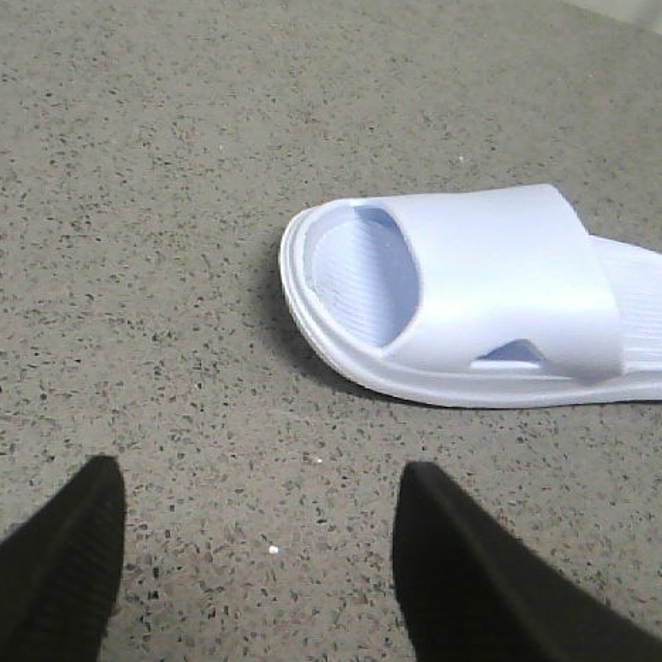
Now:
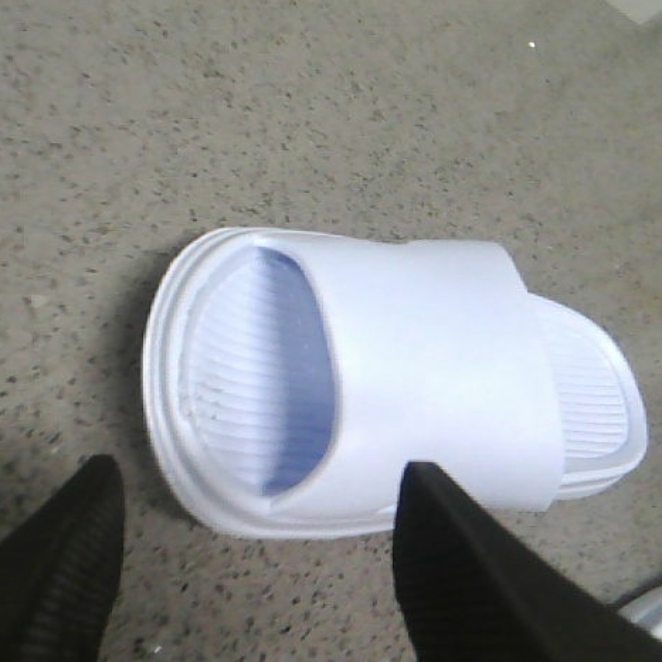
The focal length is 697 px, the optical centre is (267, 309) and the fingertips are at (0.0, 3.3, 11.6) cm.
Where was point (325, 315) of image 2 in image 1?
[407, 237]
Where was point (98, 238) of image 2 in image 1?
[244, 221]
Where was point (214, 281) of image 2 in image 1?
[323, 223]
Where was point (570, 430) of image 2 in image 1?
out of view
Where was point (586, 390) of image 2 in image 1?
out of view
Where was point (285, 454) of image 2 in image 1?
[392, 324]
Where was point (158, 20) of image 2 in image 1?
[268, 93]
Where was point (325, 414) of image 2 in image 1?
[414, 296]
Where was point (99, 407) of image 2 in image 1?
[258, 317]
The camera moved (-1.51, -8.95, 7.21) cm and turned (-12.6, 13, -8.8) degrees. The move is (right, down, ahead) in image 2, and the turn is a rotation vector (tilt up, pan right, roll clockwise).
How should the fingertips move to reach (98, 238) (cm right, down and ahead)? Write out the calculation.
Same point in image 1: (244, 221)
Lens distortion: small
Without the rotation = (244, 221) rotated by (12.6, -13, 8.8) degrees = (104, 37)
Disparity in y = 37 − 238 = -201 px
Pixels from centre = 37 − 309 = -272 px
Depth = (focal length × move down − pixels from centre × move ahead) / disparity = (697 × (-8.95) − (-272) × 7.21) / (-201) = (-6238.15 − (-1961.12)) / (-201) = -4277.03 / (-201) = 21.3 cm
Right of the camera = (x − centre x) × depth / focal length = (98 − 267) × 21.3 / 697 = -5.2 cm
Down from the camera = (y − centre y) × depth / focal length = (238 − 309) × 21.3 / 697 = -2.2 cm
From the fingertips = (right, down, depth) − fingertips = (-5.2, -2.2, 21.3) − (0.0, 3.3, 11.6) = (-5.2, -5.5, 9.7) cm
Would the fingertips close on that exact spot? no
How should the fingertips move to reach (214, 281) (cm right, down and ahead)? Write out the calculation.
Same point in image 1: (323, 223)
Lens distortion: small
Without the rotation = (323, 223) rotated by (12.6, -13, 8.8) degrees = (188, 57)
Disparity in y = 57 − 281 = -224 px
Pixels from centre = 57 − 309 = -252 px
Depth = (focal length × move down − pixels from centre × move ahead) / disparity = (697 × (-8.95) − (-252) × 7.21) / (-224) = (-6238.15 − (-1816.92)) / (-224) = -4421.23 / (-224) = 19.7 cm
Right of the camera = (x − centre x) × depth / focal length = (214 − 267) × 19.7 / 697 = -1.5 cm
Down from the camera = (y − centre y) × depth / focal length = (281 − 309) × 19.7 / 697 = -0.8 cm
From the fingertips = (right, down, depth) − fingertips = (-1.5, -0.8, 19.7) − (0.0, 3.3, 11.6) = (-1.5, -4.1, 8.1) cm
Would the fingertips close on that exact spot? no
